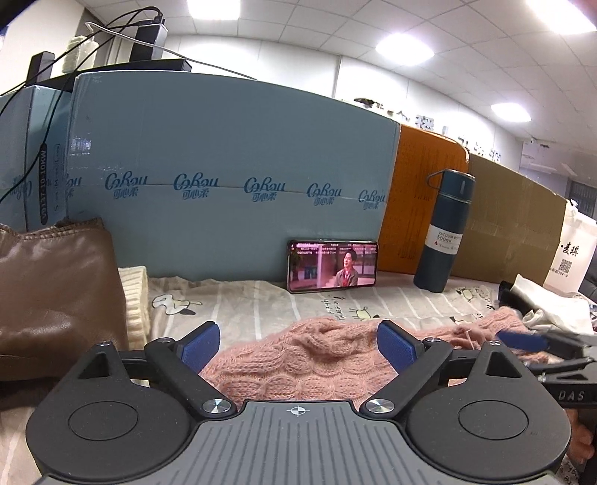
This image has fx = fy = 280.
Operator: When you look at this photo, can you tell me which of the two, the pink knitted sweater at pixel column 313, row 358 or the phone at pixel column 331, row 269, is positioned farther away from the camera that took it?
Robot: The phone.
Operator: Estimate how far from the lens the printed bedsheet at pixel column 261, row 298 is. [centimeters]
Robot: Approx. 34.1 cm.
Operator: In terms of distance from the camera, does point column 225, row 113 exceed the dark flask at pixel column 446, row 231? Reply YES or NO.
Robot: NO.
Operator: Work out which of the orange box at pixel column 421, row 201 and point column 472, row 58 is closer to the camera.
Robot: The orange box at pixel column 421, row 201.
